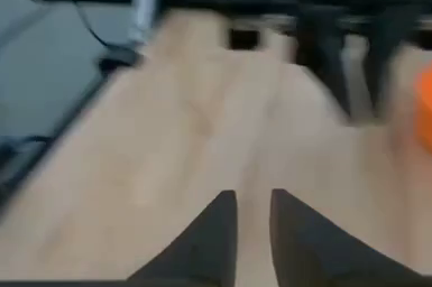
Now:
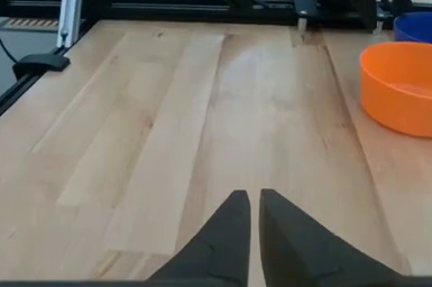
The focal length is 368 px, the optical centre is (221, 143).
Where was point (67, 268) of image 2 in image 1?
[136, 263]
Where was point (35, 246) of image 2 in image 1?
[112, 240]
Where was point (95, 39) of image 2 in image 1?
[166, 31]
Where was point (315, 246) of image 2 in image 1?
on the gripper
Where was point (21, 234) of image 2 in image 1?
[102, 229]
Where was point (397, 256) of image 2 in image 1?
hidden
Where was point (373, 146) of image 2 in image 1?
[418, 172]
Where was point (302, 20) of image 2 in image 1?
hidden
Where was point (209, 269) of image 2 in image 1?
on the gripper
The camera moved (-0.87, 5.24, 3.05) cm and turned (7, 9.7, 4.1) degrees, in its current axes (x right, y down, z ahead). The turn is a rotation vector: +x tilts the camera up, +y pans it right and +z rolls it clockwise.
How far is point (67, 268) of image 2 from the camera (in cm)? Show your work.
Match in image 1: (136, 263)
Lens distortion: small
Corrected for the turn = (136, 263) rotated by (-7, -9.7, -4.1) degrees = (72, 333)
Shift in y = 333 − 268 = 65 px
Pixels from centre = 333 − 143 = 190 px
Depth = (focal length × move down − pixels from centre × move ahead) / shift = (368 × 5.24 − 190 × 3.05) / 65 = (1928.32 − 579.5) / 65 = 1348.82 / 65 = 20.8 cm
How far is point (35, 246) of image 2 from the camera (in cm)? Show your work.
Match in image 1: (112, 240)
Lens distortion: small
Corrected for the turn = (112, 240) rotated by (-7, -9.7, -4.1) degrees = (43, 310)
Shift in y = 310 − 246 = 64 px
Pixels from centre = 310 − 143 = 167 px
Depth = (focal length × move down − pixels from centre × move ahead) / shift = (368 × 5.24 − 167 × 3.05) / 64 = (1928.32 − 509.35) / 64 = 1418.97 / 64 = 22.2 cm
